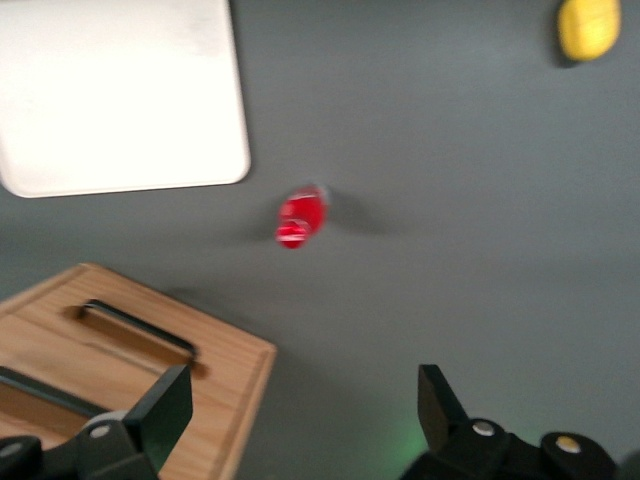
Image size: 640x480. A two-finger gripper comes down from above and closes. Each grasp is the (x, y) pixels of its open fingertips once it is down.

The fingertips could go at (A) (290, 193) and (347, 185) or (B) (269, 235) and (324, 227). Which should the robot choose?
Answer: B

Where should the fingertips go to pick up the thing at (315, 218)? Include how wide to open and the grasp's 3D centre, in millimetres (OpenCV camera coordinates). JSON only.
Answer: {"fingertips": [[280, 198], [313, 254]], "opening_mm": 72, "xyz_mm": [-29, -14, 418]}

